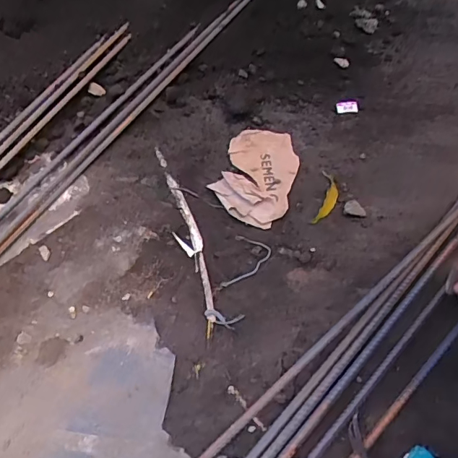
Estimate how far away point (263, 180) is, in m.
0.877
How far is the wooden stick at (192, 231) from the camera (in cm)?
82.2
